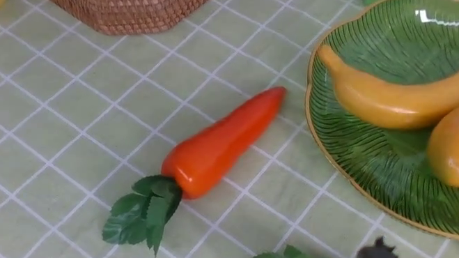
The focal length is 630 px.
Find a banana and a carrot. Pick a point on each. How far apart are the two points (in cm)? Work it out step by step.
Banana: at (396, 106), depth ≈ 49.7 cm
Carrot: at (198, 162), depth ≈ 48.3 cm
Gap in the image plane ≈ 16.2 cm
Depth gap = 49.7 - 48.3 = 1.4 cm
Straight-line distance = √(gap in the image plane² + depth gap²) = √(16.2² + 1.4²) = 16.3 cm
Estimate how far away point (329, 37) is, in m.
0.554
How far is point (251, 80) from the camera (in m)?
0.577
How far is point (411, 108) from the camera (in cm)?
49.4
